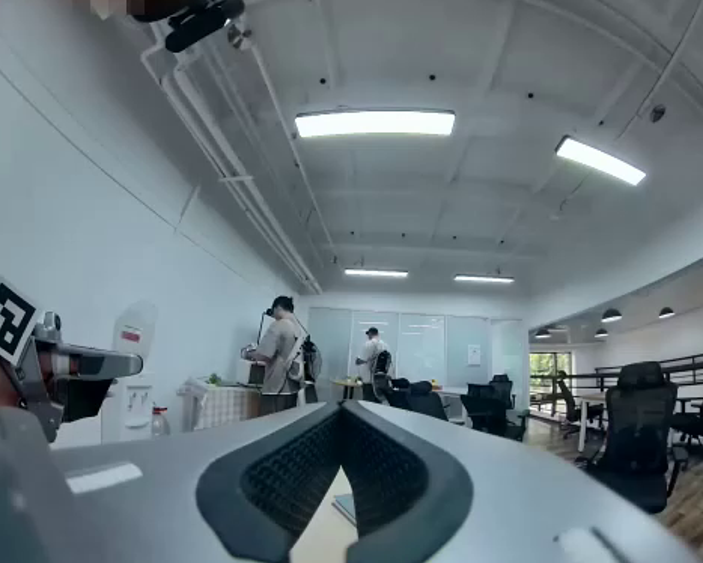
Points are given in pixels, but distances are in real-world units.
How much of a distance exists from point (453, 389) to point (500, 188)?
3708 millimetres

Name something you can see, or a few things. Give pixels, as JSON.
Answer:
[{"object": "notebook", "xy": [343, 508]}]

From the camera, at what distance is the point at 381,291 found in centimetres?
535.2

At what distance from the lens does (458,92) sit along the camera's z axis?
1.80 metres

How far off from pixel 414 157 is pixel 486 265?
3.52 m

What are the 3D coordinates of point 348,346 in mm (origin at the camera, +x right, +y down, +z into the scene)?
(-66, 1483, 4985)

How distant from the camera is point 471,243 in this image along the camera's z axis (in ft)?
14.18

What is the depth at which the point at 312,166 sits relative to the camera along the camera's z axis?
3.06 m

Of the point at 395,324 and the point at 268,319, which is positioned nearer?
the point at 268,319

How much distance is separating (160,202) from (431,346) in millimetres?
5203

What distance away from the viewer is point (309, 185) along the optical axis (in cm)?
238.8

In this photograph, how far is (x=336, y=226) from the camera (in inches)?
174.16

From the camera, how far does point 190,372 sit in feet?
6.41

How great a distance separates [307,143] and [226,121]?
103.6 centimetres

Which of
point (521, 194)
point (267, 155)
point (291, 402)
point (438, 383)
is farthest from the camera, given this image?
point (438, 383)

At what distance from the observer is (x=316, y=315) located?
5295 mm

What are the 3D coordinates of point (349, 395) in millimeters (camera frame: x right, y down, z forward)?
(-23, 2293, 4252)

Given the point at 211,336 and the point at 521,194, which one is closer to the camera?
the point at 211,336
